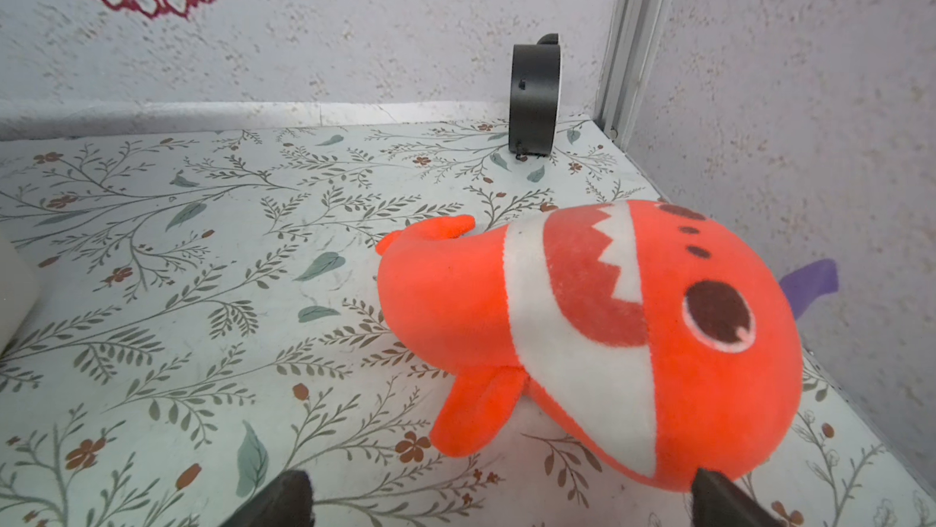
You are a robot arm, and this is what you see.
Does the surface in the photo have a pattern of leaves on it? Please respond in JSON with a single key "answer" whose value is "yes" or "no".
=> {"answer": "yes"}
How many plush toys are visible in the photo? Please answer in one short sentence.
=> There is one plush toy visible.
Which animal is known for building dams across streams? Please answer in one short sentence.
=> The beaver is known for building dams across streams.
what in-plane offset gets the end effector aligned with the orange plush toy located at column 590, row 335 in the wrist cam view
A rough figure will do.
=> 0.03 meters to the right, then 0.01 meters up
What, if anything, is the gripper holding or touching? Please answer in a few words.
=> Nothing at all
